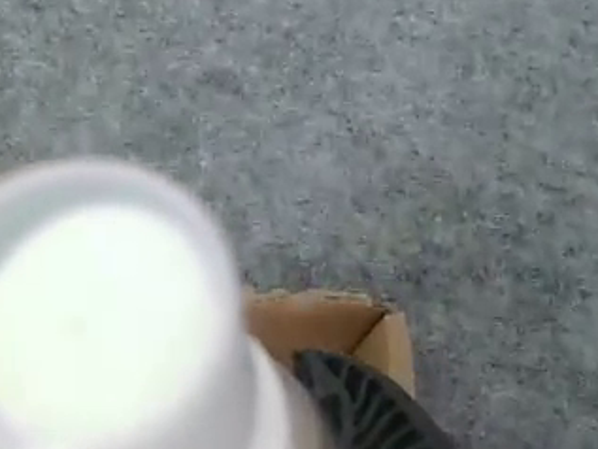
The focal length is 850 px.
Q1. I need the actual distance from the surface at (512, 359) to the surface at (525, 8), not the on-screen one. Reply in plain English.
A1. The surface at (525, 8) lies at a distance from the surface at (512, 359) of about 13.8 centimeters.

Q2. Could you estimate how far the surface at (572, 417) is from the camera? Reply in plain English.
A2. The distance between the lens and the surface at (572, 417) is 27.3 centimeters.

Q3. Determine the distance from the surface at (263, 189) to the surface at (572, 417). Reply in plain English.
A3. A straight line from the surface at (263, 189) to the surface at (572, 417) would be 12.4 centimeters long.

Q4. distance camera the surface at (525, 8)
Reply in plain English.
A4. Looking through the camera, the surface at (525, 8) is about 33.6 centimeters away.

